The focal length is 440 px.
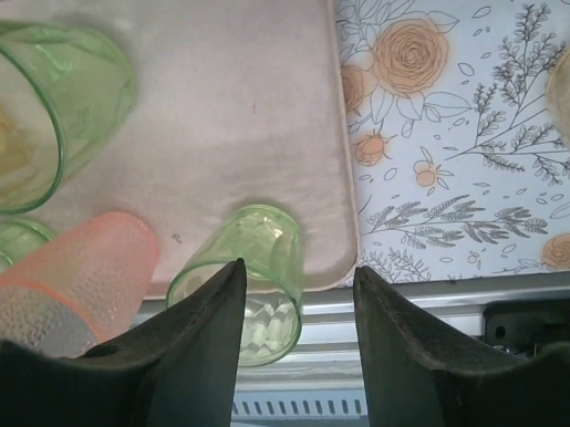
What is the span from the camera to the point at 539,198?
25.4 cm

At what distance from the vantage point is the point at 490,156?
0.247 metres

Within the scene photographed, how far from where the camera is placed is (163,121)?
26.8 cm

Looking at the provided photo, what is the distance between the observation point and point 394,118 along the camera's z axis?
0.246 metres

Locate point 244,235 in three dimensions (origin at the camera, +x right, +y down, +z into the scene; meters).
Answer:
(-0.022, 0.012, 0.241)

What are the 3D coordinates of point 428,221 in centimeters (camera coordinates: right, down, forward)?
(9.2, 0.5, 27.3)

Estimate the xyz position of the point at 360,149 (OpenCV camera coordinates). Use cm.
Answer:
(4.5, -3.8, 25.8)

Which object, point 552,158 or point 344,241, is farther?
point 344,241

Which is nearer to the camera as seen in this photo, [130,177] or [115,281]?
[115,281]

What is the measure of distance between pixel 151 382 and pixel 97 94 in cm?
18.7

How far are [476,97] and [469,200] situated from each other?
0.207 feet

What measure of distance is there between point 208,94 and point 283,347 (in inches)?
5.87

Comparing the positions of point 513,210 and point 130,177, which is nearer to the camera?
point 513,210

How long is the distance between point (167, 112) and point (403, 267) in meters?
0.181

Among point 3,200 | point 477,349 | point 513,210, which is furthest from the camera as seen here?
point 513,210

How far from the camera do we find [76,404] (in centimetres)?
4.6

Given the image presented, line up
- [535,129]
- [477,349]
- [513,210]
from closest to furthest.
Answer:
1. [477,349]
2. [535,129]
3. [513,210]

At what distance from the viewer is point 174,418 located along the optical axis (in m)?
0.068

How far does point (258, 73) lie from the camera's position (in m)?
0.244

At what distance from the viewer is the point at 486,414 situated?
0.048 meters

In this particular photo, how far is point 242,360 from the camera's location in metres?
0.241

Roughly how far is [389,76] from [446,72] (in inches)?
1.20

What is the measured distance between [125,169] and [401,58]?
185 mm
